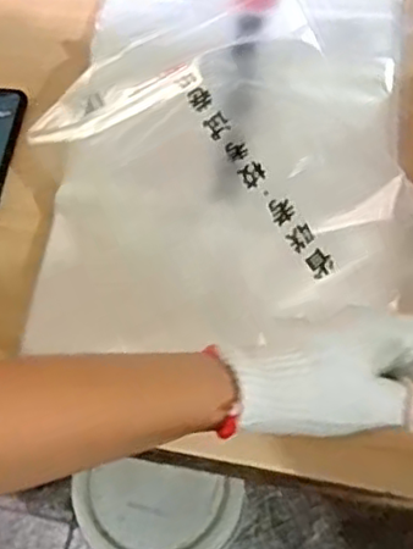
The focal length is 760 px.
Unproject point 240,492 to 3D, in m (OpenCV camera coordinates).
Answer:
(0.048, 0.314, 1.130)

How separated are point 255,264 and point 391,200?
0.118 meters

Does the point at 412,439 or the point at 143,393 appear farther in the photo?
the point at 412,439

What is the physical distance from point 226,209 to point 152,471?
633 millimetres

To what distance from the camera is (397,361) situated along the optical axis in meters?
0.424

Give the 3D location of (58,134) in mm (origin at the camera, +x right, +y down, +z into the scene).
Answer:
(-132, -125, 671)

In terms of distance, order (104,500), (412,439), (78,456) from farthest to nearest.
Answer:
1. (104,500)
2. (412,439)
3. (78,456)

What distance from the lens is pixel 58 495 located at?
1.381 metres

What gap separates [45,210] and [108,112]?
105 mm

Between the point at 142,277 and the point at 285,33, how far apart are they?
263mm

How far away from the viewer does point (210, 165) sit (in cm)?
63.2

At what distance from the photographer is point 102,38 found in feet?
2.446

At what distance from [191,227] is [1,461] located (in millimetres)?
297

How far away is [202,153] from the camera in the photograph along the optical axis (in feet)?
2.078

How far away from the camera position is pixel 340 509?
1.362 m

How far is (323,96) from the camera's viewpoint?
2.274 feet

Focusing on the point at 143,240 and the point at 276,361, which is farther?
the point at 143,240

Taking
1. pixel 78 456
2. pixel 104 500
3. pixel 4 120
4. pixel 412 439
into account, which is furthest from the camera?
pixel 104 500

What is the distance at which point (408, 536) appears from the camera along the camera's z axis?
1.331m

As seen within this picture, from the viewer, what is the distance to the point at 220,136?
61.7 cm

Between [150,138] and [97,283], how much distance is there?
0.131m

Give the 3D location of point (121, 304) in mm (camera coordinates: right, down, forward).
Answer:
(-70, 24, 634)

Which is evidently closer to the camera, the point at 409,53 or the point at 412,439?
the point at 412,439
